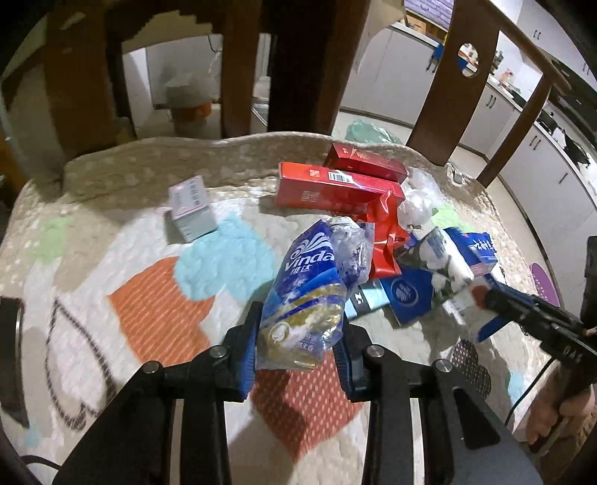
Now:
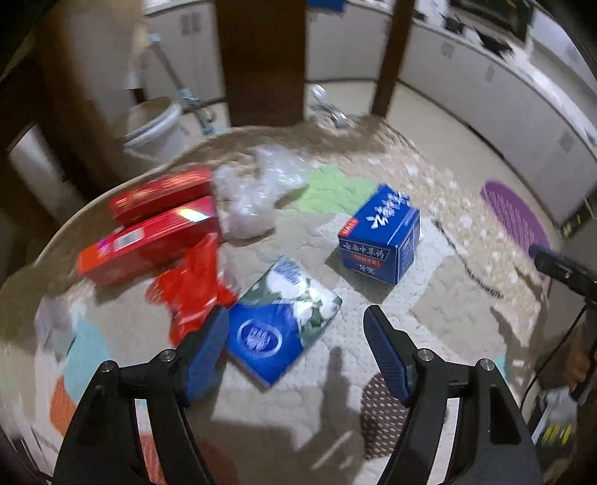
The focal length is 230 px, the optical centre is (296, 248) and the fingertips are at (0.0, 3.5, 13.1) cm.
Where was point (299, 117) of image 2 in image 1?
[443, 163]
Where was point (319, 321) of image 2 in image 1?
[448, 292]
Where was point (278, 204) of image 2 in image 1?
[431, 212]
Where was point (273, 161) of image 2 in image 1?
[425, 184]
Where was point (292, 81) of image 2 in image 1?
[445, 138]
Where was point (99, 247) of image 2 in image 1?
[310, 169]
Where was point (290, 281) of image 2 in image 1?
[436, 254]
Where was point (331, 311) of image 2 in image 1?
[459, 287]
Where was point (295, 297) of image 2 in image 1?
[436, 268]
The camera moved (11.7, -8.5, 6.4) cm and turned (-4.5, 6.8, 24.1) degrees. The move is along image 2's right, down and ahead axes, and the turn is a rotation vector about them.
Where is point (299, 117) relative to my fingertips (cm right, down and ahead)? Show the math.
In image 1: (443, 163)
Lens distortion: too large to triangulate
Estimated depth ≈ 24.2 cm
Right of the camera ≈ 0.3 cm
Down from the camera ≈ -15.5 cm
From the fingertips = (right, down, depth) - fingertips = (0.3, -15.5, 24.2) - (0.0, 3.5, 13.1) = (0.3, -19.0, 11.1) cm
Would the fingertips close on that exact spot? no
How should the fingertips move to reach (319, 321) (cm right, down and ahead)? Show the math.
In image 1: (448, 292)
Lens distortion: too large to triangulate
Estimated depth ≈ 13.8 cm
Right of the camera ≈ 1.4 cm
Down from the camera ≈ 4.6 cm
From the fingertips = (right, down, depth) - fingertips = (1.4, 4.6, 13.8) - (0.0, 3.5, 13.1) = (1.4, 1.1, 0.7) cm
Would the fingertips close on that exact spot? maybe
